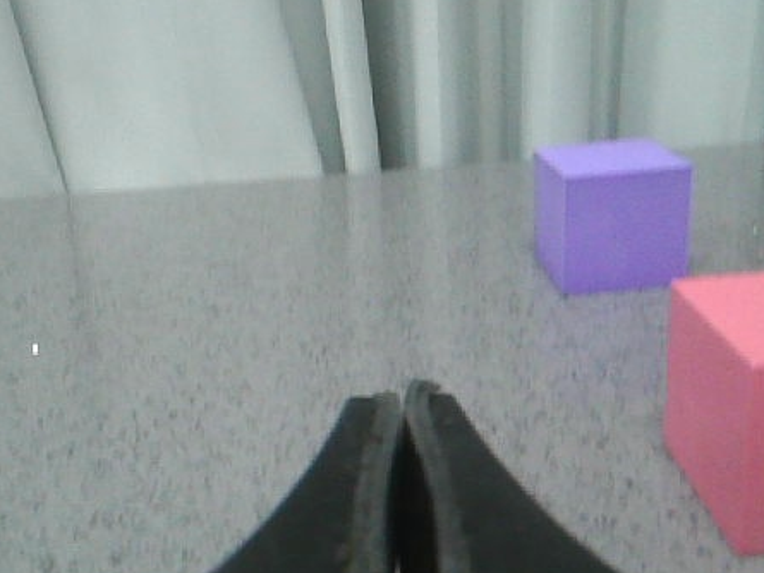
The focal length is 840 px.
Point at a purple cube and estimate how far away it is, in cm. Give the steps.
Location: (612, 225)
Edge pixels: (536, 216), (689, 216)
Size in the image = 689 - 536 = 153 px
Actual size ≈ 7.6 cm
Distance from the camera = focal length × actual size / size in the image = 840 × 7.6 / 153 = 41.7 cm
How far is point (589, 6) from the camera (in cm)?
64.0
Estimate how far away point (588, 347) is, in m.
0.357
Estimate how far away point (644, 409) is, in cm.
30.8
